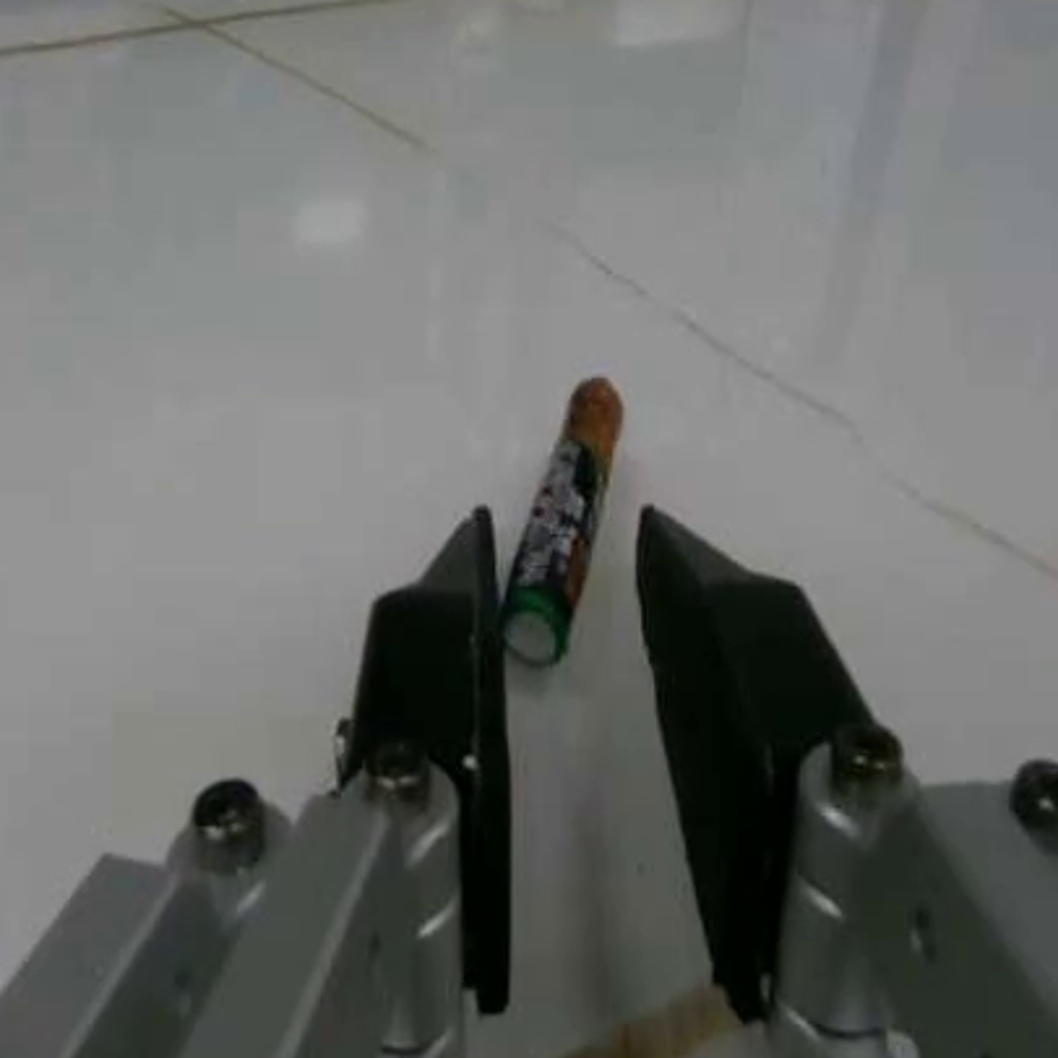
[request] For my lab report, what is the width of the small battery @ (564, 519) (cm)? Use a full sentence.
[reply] The span of the small battery @ (564, 519) from edge to edge is 1.0 cm.
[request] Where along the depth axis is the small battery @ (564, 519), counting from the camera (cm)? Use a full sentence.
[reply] The small battery @ (564, 519) is at a depth of 12.9 cm.
